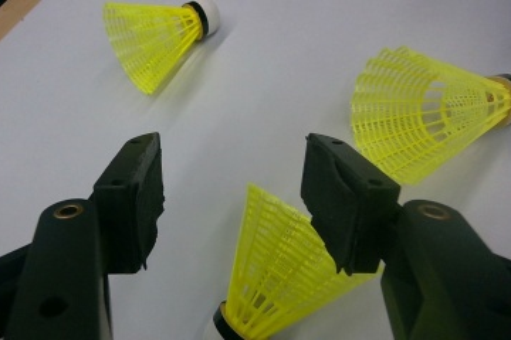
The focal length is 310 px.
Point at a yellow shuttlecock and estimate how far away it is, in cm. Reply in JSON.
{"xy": [426, 105], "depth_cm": 16.9}
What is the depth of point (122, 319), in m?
0.170
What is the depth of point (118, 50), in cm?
22.8
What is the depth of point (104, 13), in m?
0.200
